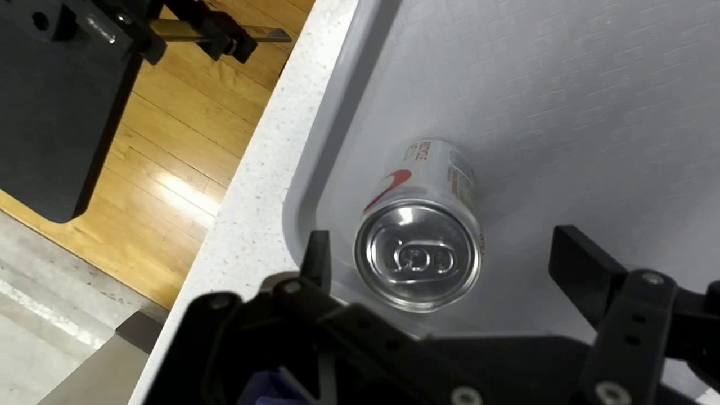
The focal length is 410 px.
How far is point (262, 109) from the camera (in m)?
1.202
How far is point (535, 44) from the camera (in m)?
0.231
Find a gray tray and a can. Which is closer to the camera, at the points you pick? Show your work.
Gray tray: pixel (566, 86), depth: about 23.5 cm
Can: pixel (418, 238), depth: about 17.2 cm
Depths: 17.2 < 23.5
Closer: can
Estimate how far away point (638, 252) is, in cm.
26.2
